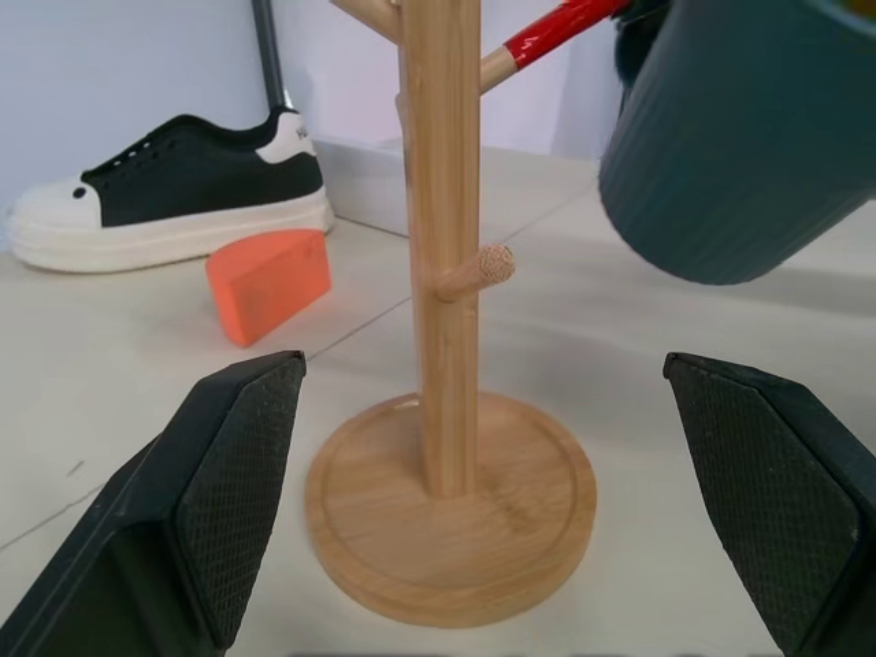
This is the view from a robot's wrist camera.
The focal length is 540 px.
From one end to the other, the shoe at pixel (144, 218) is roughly 27 centimetres.
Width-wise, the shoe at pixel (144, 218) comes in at 11 centimetres.
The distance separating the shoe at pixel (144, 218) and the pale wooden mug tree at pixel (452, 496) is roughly 37 centimetres.
